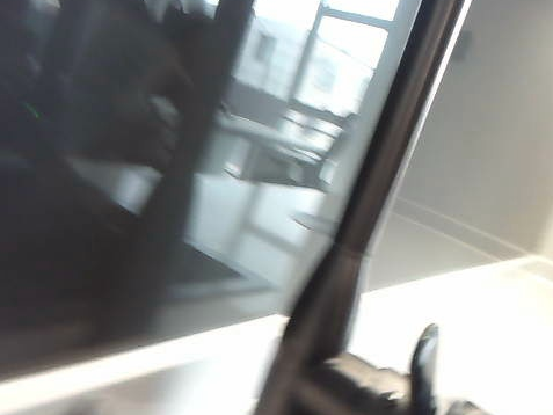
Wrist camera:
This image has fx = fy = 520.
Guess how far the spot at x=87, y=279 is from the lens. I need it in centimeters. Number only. 26.6
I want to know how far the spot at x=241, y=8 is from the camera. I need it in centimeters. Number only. 27.8
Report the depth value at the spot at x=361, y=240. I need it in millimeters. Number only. 269
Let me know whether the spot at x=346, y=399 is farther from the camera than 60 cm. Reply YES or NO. NO
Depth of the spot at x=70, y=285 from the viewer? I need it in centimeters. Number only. 26.0
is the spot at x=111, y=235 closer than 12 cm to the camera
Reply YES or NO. NO
